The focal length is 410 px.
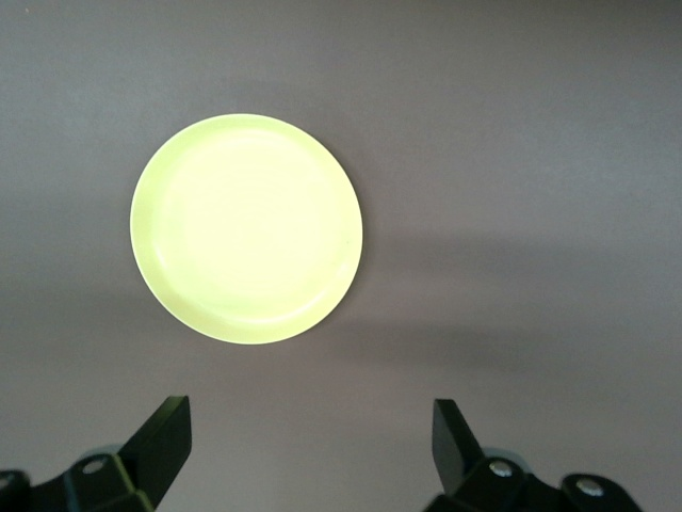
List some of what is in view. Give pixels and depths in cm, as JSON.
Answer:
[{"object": "yellow plate", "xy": [246, 228], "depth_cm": 34.4}]

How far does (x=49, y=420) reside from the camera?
376 millimetres

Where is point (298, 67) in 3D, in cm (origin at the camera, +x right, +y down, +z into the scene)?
(-3.6, -15.0, 32.5)

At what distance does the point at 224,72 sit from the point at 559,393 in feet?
1.321

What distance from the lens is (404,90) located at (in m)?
0.329

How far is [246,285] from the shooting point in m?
0.352

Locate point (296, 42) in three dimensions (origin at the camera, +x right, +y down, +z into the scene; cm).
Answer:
(-3.7, -16.9, 32.2)

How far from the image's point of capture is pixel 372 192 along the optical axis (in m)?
0.343

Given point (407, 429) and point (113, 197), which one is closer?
point (113, 197)

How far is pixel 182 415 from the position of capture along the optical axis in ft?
0.471

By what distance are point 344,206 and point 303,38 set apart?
13.5 centimetres

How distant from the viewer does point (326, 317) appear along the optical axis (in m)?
0.361

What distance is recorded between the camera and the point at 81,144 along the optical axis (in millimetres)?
334

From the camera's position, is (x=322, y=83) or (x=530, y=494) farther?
(x=322, y=83)

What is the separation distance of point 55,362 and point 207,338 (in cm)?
13.9

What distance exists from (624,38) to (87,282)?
485mm

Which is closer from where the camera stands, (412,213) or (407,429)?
(412,213)

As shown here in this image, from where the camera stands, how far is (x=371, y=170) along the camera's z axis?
1.116ft
